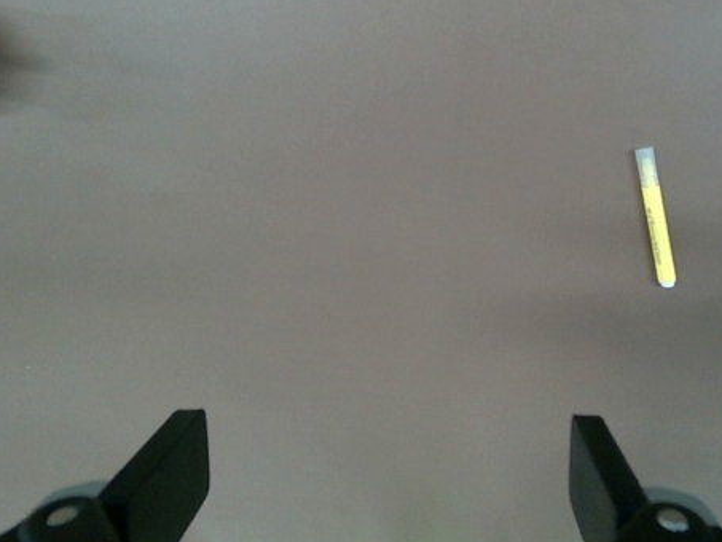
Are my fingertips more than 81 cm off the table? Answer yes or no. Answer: No.
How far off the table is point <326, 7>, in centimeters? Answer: Relative to the table, the height of point <326, 7> is 0.0 cm.
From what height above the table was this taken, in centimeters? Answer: The lens's height over the table is 55.3 cm.
